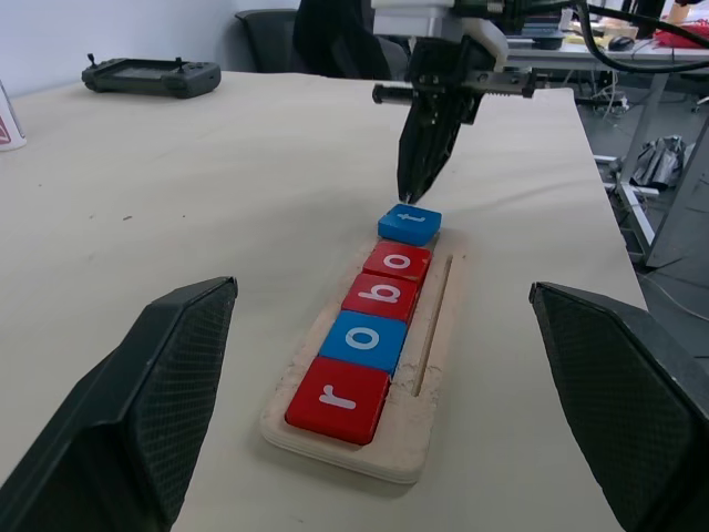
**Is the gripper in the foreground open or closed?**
The gripper in the foreground is open, with its two fingers spread apart.

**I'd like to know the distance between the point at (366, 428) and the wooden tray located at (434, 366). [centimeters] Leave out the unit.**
4.0

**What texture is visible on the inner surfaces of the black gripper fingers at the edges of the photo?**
The inner surfaces have a fine, grid-like texture.

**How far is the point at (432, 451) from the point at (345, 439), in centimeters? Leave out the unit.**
3.1

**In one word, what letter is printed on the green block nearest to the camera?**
R (the block is red, not green)

